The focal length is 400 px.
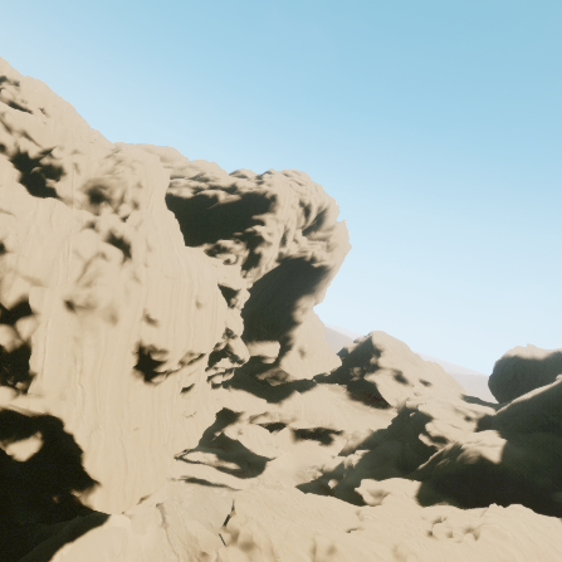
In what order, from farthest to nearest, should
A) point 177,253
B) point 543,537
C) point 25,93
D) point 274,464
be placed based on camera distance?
point 274,464
point 25,93
point 177,253
point 543,537

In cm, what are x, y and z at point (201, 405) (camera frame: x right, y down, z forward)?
(-948, 1544, 4983)

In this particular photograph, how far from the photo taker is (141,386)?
37.6m

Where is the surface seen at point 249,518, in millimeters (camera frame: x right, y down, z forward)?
(-2420, 18957, 31087)

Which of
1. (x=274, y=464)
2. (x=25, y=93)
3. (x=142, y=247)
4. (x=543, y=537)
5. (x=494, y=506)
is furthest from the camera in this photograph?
(x=274, y=464)

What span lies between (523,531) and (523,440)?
1939 centimetres

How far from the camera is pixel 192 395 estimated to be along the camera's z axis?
155 feet

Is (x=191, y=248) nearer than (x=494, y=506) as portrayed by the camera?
No

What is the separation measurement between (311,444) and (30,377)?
58.2 m

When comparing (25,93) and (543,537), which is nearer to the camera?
(543,537)

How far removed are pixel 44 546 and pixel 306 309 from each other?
49.4 m

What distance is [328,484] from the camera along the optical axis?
5629 centimetres

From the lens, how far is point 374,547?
24.9 meters

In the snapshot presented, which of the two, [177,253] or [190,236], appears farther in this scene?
[190,236]

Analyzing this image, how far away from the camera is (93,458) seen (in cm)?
2786

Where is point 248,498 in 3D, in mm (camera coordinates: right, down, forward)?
(-2726, 18855, 33915)

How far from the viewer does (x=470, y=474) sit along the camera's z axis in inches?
1620

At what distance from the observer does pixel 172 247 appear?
45.0m

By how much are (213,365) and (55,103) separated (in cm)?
4112

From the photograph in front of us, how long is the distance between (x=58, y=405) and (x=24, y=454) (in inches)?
135

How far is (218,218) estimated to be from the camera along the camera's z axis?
5780 centimetres

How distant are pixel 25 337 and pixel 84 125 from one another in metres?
37.4

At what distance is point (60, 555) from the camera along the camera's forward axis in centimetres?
4031
